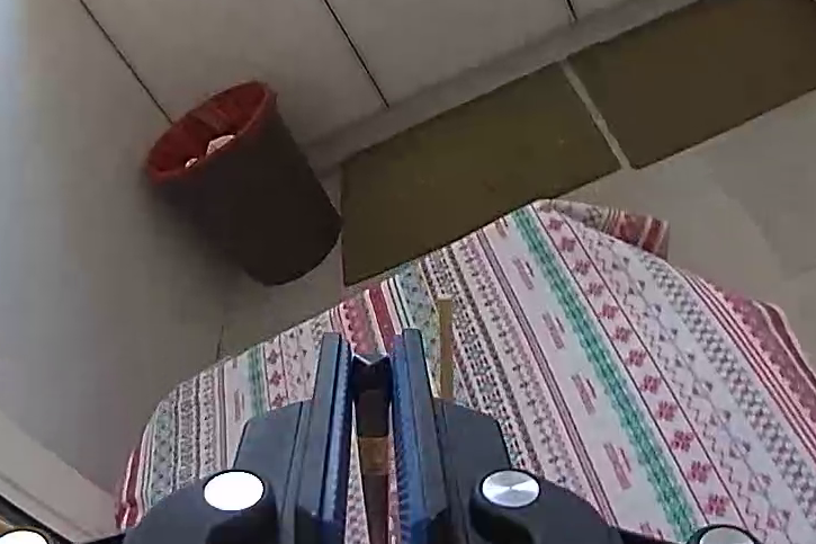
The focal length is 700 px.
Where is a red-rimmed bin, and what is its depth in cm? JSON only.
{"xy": [249, 192], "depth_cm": 112.8}
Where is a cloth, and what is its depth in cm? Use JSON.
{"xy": [667, 395], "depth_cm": 45.8}
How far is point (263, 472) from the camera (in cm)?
8.6
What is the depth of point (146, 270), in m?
1.086
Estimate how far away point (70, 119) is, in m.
1.044
